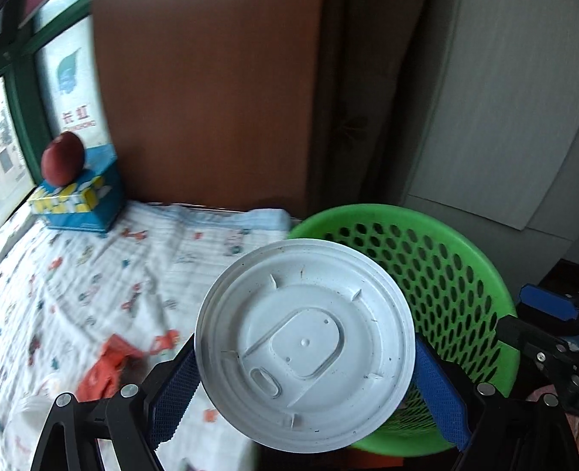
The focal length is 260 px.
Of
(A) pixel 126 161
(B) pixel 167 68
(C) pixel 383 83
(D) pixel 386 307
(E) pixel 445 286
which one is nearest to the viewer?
(D) pixel 386 307

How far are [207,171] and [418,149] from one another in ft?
1.342

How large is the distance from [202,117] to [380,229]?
259 millimetres

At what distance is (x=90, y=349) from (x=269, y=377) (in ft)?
0.853

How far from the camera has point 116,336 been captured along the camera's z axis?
233 millimetres

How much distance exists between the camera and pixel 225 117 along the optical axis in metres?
0.278

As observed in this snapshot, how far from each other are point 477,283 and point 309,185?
0.243m

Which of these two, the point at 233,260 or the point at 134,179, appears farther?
the point at 134,179

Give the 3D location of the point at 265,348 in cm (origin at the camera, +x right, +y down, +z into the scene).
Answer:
(-1.1, 5.0, 10.9)

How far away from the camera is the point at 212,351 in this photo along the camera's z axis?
0.102m

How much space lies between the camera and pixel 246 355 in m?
0.108

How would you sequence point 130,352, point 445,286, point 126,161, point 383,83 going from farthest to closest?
point 383,83 → point 126,161 → point 445,286 → point 130,352

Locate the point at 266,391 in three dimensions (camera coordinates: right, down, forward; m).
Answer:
(-0.011, 0.066, 0.098)

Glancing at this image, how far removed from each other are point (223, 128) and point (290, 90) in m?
0.091

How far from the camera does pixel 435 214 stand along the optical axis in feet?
1.845

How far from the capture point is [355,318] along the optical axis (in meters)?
0.112

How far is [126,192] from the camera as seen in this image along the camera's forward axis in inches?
15.08

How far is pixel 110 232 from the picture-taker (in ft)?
1.148

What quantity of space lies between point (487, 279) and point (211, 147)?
36.9cm

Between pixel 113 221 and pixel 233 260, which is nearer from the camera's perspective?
pixel 233 260

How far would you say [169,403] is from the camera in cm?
6.8

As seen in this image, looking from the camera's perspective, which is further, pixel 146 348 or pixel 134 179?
pixel 134 179

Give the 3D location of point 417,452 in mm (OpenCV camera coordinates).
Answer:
(86, 145, 117)
